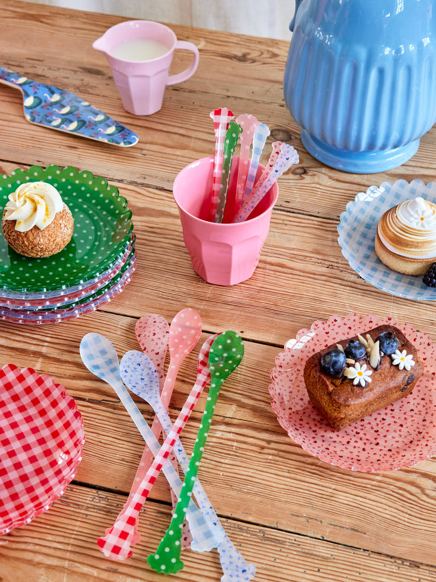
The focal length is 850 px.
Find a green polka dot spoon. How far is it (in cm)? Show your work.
Pixel: (218, 373)
Edges: (163, 572), (232, 331)
Apparent size = √((232 - 163)² + (572 - 331)²) = 251 px
Real size ≈ 18.4 cm
Depth = focal length · real size / apparent size = 850 · 18.4 / 251 = 62.3 cm
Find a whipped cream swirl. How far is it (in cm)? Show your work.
Pixel: (33, 205)
Edges: (4, 218), (60, 194)
Apparent size = √((60 - 4)² + (218 - 194)²) = 61 px
Real size ≈ 5.0 cm
Depth = focal length · real size / apparent size = 850 · 5.0 / 61 = 69.7 cm
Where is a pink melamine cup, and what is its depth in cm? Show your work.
Pixel: (225, 237)
Edges: (193, 162), (242, 280)
Apparent size = √((242 - 193)² + (280 - 162)²) = 128 px
Real size ≈ 10.7 cm
Depth = focal length · real size / apparent size = 850 · 10.7 / 128 = 71.1 cm
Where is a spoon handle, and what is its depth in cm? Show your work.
Pixel: (133, 510)
Edges: (112, 550), (199, 382)
Apparent size = √((199 - 112)² + (550 - 382)²) = 189 px
Real size ≈ 13.2 cm
Depth = focal length · real size / apparent size = 850 · 13.2 / 189 = 59.4 cm
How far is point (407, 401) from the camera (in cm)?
65.2
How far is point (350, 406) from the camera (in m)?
0.616
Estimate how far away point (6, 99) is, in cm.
93.2
